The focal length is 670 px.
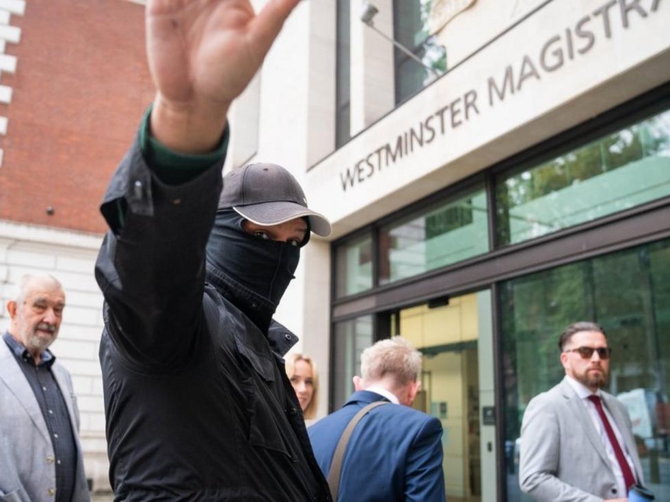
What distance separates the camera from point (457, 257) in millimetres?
7541

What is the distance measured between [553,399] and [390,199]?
4.43 m

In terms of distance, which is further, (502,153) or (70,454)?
(502,153)

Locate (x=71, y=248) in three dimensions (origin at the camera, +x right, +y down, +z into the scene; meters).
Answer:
(-5.71, -0.04, 14.47)

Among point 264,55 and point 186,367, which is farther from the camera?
point 186,367

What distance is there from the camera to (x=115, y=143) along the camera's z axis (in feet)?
52.2

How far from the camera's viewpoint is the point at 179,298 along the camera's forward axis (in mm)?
1001

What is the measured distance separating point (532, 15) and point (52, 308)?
4.62 meters

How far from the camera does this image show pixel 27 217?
14.5 meters

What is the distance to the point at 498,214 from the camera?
23.2ft

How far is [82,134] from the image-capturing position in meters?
15.5

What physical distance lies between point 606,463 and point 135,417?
132 inches

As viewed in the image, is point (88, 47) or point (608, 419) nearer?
point (608, 419)

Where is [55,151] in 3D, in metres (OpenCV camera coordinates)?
(-6.32, -2.25, 15.12)

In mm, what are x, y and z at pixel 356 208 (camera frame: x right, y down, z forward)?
(276, -541, 8498)

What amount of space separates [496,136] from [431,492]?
4.17 meters

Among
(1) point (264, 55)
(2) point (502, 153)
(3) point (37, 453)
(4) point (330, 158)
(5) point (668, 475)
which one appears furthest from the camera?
(4) point (330, 158)

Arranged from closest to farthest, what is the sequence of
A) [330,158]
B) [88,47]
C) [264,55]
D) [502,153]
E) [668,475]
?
[264,55] < [668,475] < [502,153] < [330,158] < [88,47]

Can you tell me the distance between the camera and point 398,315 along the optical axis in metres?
8.71

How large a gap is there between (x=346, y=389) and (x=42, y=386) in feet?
19.1

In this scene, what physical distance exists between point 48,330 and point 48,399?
0.40 meters

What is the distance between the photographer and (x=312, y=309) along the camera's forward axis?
9518 mm

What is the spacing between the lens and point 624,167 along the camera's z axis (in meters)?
5.74
